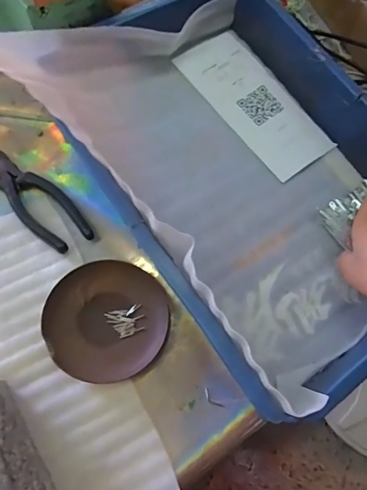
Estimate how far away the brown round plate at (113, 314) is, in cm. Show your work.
Opposite edges: (41, 322), (170, 322)
True size ≈ 12.5 cm
Size in the image = 170 − 41 = 129 px
Focal length ≈ 410 px
Distance = focal length × true size ÷ size in the image = 410 × 12.5 ÷ 129 = 39.7 cm
